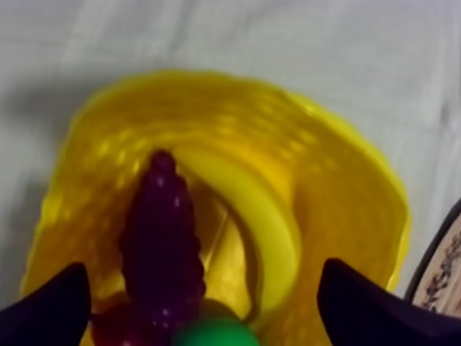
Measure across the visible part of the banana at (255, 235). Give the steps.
True size ≈ 12.6 cm
Edges: (217, 151), (286, 301)
Size in the image = √((286 − 217)² + (301 − 151)²) = 165 px
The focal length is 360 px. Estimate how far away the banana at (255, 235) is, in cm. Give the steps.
Distance from the camera = focal length × true size / size in the image = 360 × 12.6 / 165 = 27.5 cm
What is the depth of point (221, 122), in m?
0.245
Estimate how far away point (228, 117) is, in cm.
23.6
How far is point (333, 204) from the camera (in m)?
0.230
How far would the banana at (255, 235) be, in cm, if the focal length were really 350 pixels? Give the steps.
Distance from the camera = focal length × true size / size in the image = 350 × 12.6 / 165 = 26.7 cm
